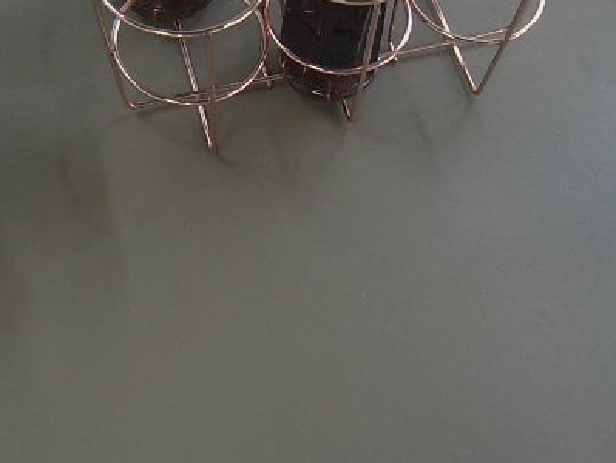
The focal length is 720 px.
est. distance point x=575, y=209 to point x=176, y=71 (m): 0.265
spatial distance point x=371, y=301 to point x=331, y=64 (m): 0.139
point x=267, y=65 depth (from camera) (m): 0.468
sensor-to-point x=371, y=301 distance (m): 0.412
